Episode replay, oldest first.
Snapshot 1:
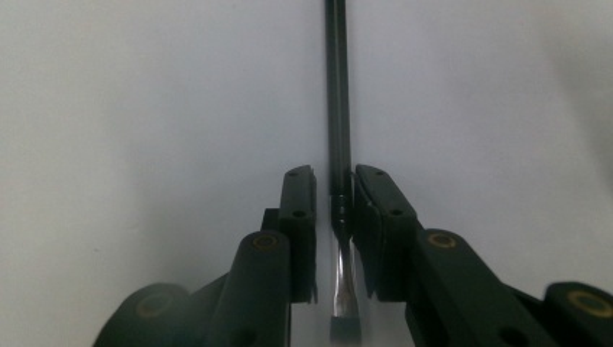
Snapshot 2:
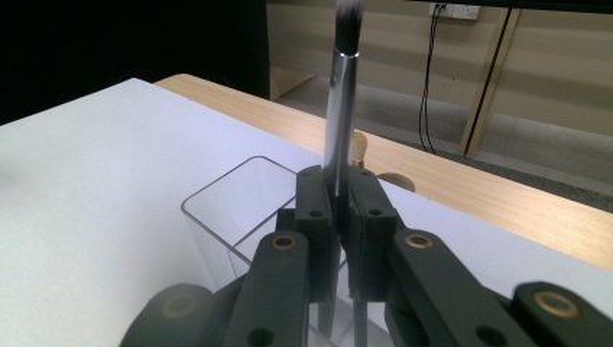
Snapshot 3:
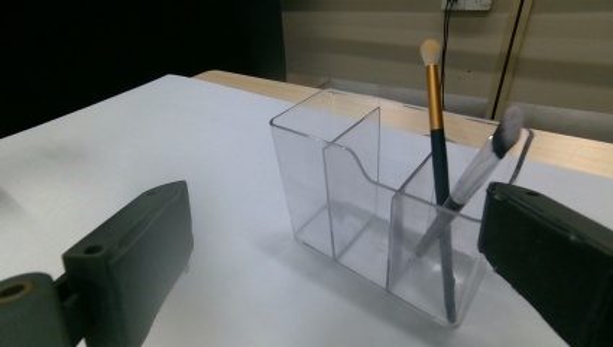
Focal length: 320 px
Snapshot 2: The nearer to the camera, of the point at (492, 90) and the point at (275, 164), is the point at (275, 164).
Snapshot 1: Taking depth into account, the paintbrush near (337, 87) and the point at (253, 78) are 3.1 cm apart.
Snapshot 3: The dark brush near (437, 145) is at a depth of 17.1 cm.
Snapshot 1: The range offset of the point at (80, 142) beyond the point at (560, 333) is 6.4 cm.
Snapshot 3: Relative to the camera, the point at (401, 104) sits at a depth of 19.2 cm.
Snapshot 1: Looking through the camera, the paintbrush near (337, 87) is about 11.0 cm away.
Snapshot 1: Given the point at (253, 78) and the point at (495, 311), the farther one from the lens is the point at (253, 78).
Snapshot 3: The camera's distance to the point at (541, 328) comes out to 16.9 cm.
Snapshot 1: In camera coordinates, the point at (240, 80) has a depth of 11.4 cm.
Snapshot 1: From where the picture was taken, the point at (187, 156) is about 11.3 cm away.
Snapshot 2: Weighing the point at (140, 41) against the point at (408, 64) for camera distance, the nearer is the point at (140, 41).
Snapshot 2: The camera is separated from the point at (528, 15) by 105.6 cm.
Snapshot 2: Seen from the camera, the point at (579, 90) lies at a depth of 108.3 cm.
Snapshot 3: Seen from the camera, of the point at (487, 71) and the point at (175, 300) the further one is the point at (487, 71).
